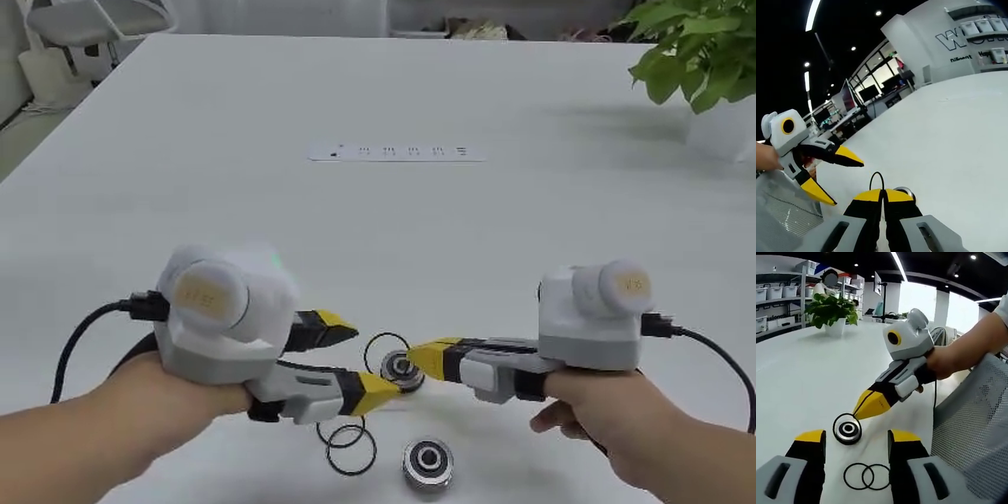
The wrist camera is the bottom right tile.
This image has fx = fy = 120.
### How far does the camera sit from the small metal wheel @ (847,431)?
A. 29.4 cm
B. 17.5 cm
B. 17.5 cm

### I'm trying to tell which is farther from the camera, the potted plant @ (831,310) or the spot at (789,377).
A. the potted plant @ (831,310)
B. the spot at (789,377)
A. the potted plant @ (831,310)

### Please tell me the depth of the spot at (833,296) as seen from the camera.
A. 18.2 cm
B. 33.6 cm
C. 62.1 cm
C. 62.1 cm

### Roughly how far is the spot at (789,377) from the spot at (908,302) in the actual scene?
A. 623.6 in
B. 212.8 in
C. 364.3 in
B. 212.8 in

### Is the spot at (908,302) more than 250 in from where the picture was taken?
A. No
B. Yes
A. No

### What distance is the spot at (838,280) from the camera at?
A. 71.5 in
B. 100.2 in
B. 100.2 in

